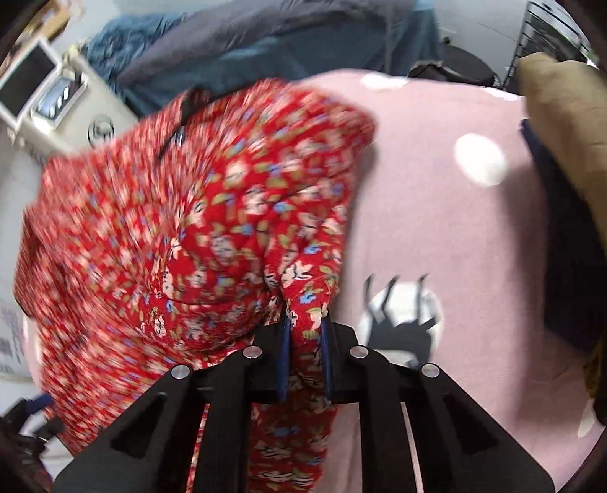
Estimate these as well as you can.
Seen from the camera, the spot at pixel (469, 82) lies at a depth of 0.53 m.
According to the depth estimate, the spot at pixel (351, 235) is 0.20 m from the camera.
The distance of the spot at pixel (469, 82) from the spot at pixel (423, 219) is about 0.82 m.
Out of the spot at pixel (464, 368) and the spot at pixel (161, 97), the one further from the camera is the spot at pixel (161, 97).
